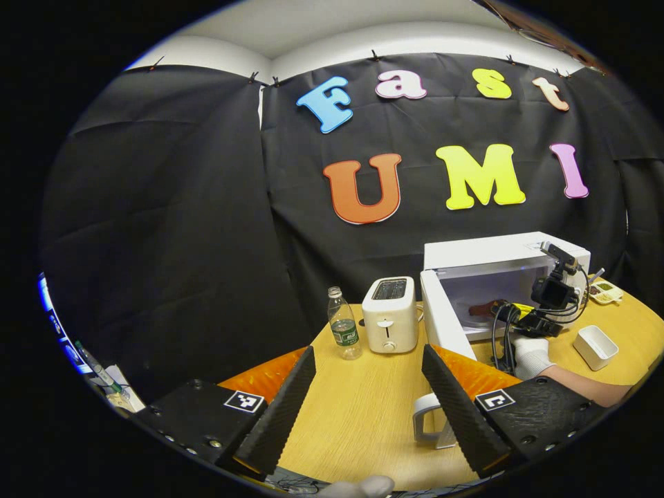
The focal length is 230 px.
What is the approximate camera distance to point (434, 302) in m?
0.275

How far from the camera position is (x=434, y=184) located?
724 millimetres

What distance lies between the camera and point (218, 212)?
709 millimetres

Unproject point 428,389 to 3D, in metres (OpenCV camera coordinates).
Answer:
(0.173, 0.318, 0.320)

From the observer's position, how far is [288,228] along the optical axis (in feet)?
2.901

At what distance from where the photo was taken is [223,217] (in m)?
0.722

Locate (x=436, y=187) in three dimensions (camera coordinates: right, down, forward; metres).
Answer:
(0.378, -0.263, 0.724)

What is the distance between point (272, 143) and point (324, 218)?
1.437 feet

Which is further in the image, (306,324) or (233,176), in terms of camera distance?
(306,324)

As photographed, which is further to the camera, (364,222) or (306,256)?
(306,256)

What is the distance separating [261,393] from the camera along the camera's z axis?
82 millimetres

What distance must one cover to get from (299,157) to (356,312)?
713 millimetres

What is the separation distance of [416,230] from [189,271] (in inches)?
32.41

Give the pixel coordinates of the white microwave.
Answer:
(486, 252)

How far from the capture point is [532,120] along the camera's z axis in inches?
19.14

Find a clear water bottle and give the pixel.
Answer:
(344, 332)

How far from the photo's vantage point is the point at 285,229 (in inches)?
35.00

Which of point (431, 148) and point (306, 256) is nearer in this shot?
point (431, 148)

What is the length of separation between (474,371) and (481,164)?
870 mm

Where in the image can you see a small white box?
(595, 346)

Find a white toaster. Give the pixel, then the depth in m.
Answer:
(389, 315), 0.444 m
